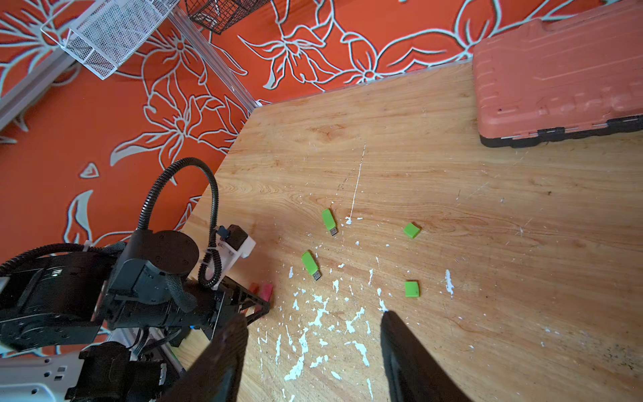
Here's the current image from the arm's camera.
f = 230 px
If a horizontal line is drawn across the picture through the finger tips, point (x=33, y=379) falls below it.
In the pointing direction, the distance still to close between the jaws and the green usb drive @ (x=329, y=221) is 29.6 cm.
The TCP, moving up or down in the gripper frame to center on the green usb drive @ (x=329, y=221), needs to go 14.0 cm down.
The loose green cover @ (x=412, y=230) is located 28.3 cm from the end effector's fingertips.
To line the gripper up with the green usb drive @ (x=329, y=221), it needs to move 2.4 cm to the right.
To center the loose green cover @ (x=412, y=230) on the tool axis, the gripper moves 14.4 cm to the right and 10.6 cm down.
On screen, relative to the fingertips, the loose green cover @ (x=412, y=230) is higher.
